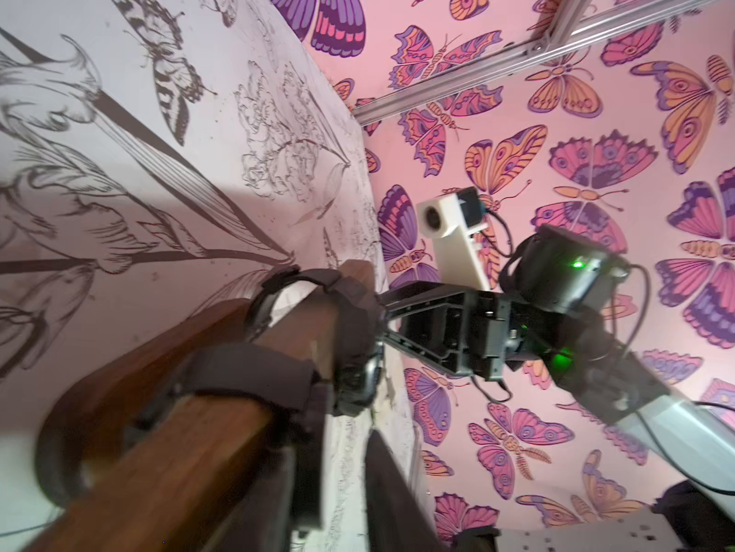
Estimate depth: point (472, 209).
Approximately 279 millimeters.
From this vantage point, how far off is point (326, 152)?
Approximately 450 millimeters.
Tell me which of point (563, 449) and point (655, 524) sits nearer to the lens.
Point (655, 524).
